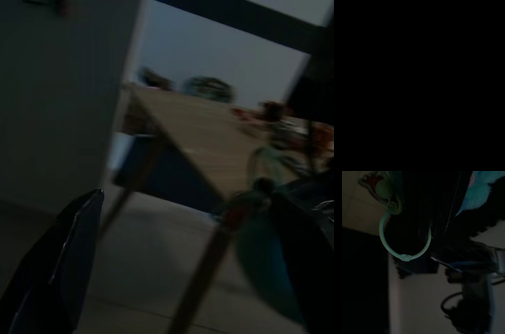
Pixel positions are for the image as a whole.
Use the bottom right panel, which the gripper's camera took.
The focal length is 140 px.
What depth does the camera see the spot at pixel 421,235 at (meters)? roughly 0.092 meters
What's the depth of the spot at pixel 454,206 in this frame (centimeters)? roughly 7.3 centimeters
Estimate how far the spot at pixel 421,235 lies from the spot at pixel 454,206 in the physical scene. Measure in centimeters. roughly 2.9 centimeters
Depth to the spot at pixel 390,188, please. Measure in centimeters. roughly 8.7 centimeters
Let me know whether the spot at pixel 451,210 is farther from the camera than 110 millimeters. nope
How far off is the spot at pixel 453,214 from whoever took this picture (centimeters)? roughly 7.8 centimeters
